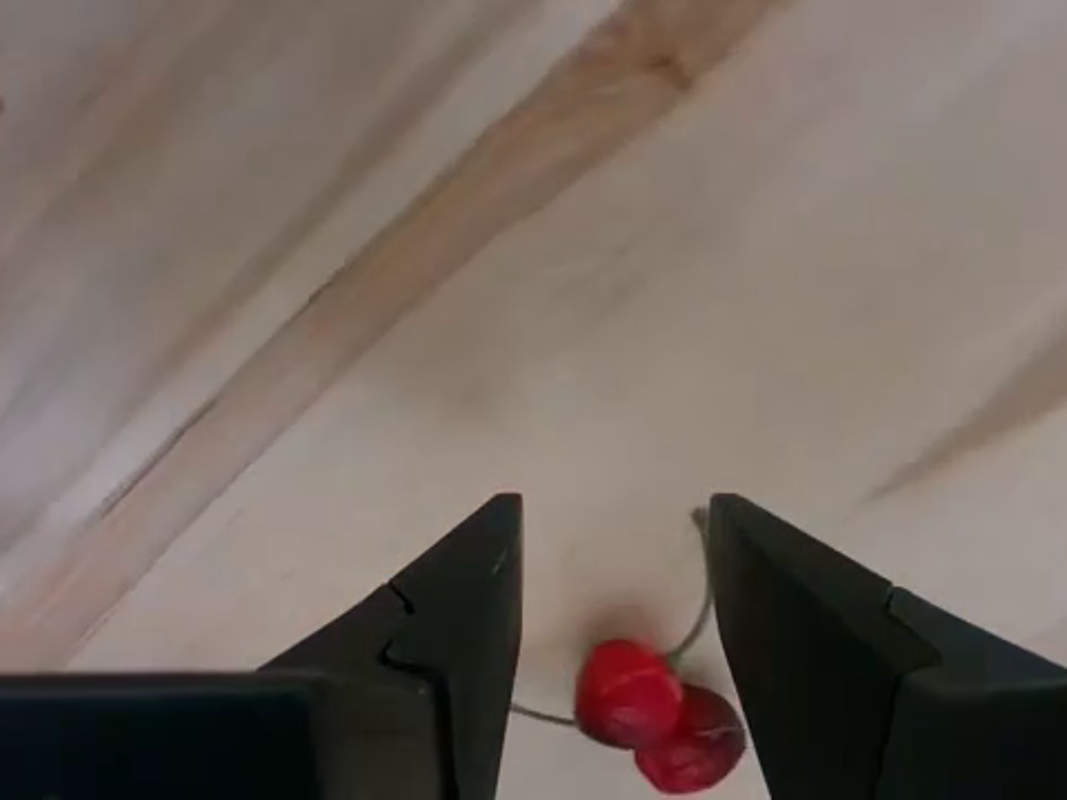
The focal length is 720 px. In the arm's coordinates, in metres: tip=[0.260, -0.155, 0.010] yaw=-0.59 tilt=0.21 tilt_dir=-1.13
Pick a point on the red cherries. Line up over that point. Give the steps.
Red cherries: pixel (656, 712)
Going straight down, the gripper lands at: (591, 445)
Error right in the picture ≈ 0.009 m
Error up in the picture ≈ -0.052 m
Picture right, in the arm's axes = (cos(yaw), sin(yaw)) = (cos(-0.59), sin(-0.59)) = (0.831, -0.556)
Picture up, in the arm's axes = (-sin(yaw), cos(yaw)) = (0.556, 0.831)
Move = error right * picture right + error up * picture up = 0.009 * (0.831, -0.556) + (-0.052) * (0.556, 0.831) = (-0.021, -0.048) m
Target = tip + move = (0.260, -0.155) + (-0.021, -0.048) = (0.239, -0.203) m
Length of the move = sqrt((-0.021)^2 + (-0.048)^2) = 0.052 m
Already lined up (within 0.02 m)? 0.052 >= 0.02, so no
